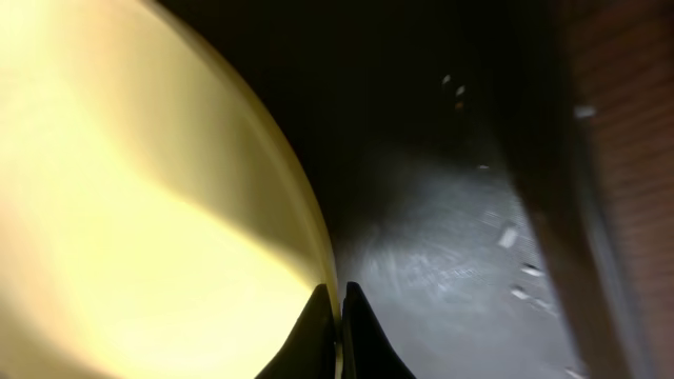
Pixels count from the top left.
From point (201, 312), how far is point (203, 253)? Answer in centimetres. Looks like 3 cm.
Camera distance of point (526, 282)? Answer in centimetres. Roughly 10 cm.
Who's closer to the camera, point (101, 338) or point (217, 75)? Going with point (217, 75).
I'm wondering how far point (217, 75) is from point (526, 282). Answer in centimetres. Close to 11 cm.
